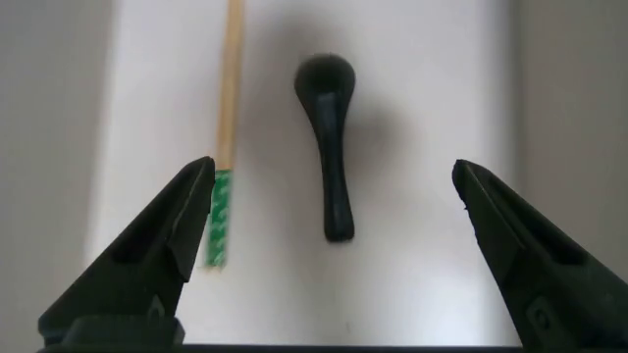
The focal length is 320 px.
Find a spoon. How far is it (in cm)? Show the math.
Pixel: (330, 156)
Edge pixels: (324, 54), (324, 229)
Apparent size = 229 − 54 = 175 px
Physical size ≈ 13.4 cm
Depth = focal length × physical size ÷ apparent size = 320 × 13.4 ÷ 175 = 24.5 cm
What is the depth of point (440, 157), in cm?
25.5
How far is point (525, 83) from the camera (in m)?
0.229
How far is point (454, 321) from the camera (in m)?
0.238
